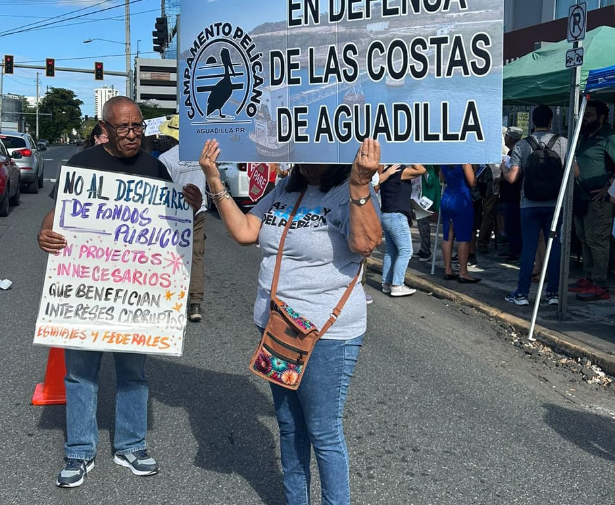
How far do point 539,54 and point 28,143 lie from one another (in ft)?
55.8

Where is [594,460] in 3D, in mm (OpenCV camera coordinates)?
(1586, 1149, 4322)

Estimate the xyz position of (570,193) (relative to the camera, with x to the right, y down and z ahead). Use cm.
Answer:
(244, -55, 728)

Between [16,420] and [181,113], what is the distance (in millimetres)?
2205

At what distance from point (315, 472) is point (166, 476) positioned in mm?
772

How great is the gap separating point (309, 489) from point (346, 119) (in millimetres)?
1619

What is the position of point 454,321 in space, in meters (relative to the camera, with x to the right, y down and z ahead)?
(1.46, 0.69, 7.77)

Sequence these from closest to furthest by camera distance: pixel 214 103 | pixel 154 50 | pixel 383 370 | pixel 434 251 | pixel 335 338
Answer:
1. pixel 335 338
2. pixel 214 103
3. pixel 383 370
4. pixel 434 251
5. pixel 154 50

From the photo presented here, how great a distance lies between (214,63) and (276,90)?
39cm

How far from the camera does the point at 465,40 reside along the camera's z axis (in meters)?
3.08

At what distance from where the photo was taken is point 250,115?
3616 mm

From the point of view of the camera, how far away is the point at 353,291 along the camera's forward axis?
3172 millimetres

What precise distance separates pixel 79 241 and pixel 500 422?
2766 mm

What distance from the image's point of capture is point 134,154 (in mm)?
3891

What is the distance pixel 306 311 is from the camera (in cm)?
309

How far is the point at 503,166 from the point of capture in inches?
397

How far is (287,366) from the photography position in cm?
308

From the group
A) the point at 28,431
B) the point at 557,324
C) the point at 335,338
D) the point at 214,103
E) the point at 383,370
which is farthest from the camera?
the point at 557,324

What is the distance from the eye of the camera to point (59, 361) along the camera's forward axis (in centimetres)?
493

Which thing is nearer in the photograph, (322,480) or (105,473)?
(322,480)

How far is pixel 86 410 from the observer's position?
3.89m

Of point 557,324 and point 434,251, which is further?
point 434,251

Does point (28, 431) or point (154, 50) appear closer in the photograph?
point (28, 431)
